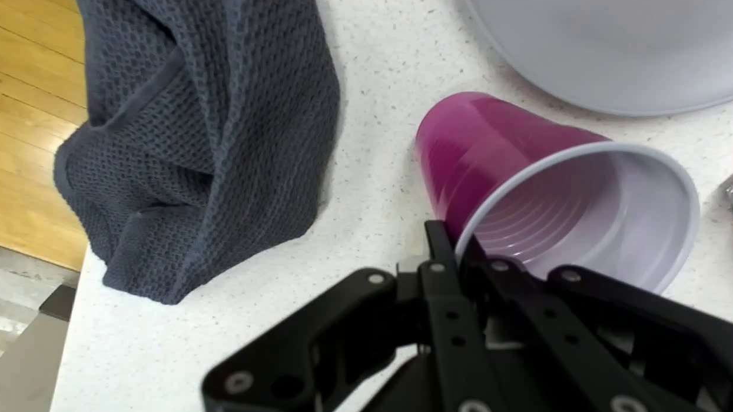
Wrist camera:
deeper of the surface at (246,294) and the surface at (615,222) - The surface at (246,294).
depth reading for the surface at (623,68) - 25.4 cm.
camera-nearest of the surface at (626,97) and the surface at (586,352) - The surface at (586,352).
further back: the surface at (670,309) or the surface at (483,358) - The surface at (670,309).
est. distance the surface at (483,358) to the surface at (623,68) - 24.2 cm.
